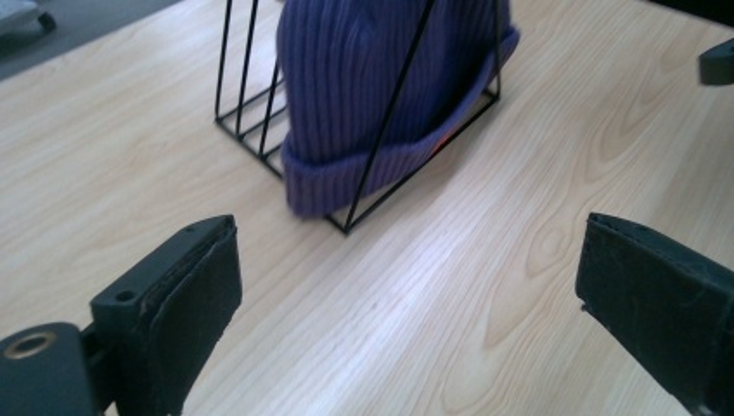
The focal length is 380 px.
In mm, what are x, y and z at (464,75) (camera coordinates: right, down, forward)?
(91, -124, 350)

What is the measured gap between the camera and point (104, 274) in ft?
1.05

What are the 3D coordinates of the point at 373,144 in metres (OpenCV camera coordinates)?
(0.005, -0.051, 0.300)

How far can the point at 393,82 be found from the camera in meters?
0.28

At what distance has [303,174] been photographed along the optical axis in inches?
11.68

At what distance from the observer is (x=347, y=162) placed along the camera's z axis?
300 mm

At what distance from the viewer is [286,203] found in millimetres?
346

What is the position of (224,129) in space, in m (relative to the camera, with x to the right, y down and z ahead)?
(-0.153, -0.085, 0.402)

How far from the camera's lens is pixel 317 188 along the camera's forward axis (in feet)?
1.00

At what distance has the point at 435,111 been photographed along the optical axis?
334 millimetres

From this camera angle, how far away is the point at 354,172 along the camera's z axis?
30.7cm

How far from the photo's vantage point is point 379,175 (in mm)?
322
